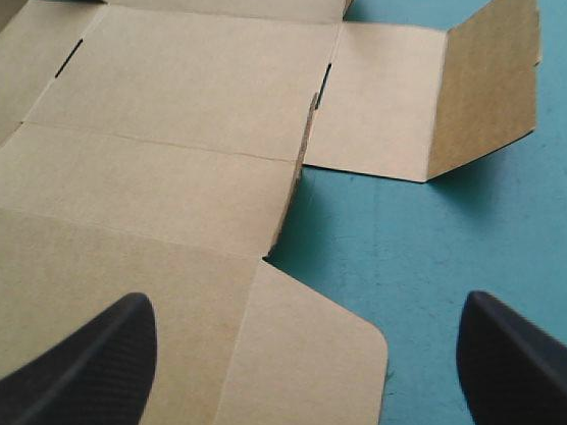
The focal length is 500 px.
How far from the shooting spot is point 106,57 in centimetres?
52.5

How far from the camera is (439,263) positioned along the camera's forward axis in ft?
1.19

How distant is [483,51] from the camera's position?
0.41 meters

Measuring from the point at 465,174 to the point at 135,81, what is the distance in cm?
32.5

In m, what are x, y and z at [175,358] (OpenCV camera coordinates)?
(-0.073, 0.098, 0.348)

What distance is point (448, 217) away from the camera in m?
0.38

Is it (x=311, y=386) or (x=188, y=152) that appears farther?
(x=188, y=152)

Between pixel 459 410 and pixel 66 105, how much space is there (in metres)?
0.43

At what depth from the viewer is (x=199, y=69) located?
0.50 meters

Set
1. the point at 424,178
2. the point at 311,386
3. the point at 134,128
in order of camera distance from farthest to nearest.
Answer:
the point at 134,128, the point at 424,178, the point at 311,386

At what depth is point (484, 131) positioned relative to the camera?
363 mm

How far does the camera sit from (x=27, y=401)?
7.7cm

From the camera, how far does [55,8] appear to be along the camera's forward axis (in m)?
0.58

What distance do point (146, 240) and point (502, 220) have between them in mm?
272

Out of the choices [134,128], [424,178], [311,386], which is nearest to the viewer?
[311,386]

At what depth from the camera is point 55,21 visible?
1.857 feet

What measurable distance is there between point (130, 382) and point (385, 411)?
0.804 ft

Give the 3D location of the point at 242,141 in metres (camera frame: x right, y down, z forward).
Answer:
(-0.036, -0.063, 0.444)

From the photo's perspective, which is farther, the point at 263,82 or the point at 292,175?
the point at 263,82

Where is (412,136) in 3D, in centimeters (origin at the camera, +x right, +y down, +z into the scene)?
(11.0, -6.5, 42.4)

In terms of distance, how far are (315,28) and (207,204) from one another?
0.756ft

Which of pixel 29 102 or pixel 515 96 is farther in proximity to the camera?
pixel 29 102
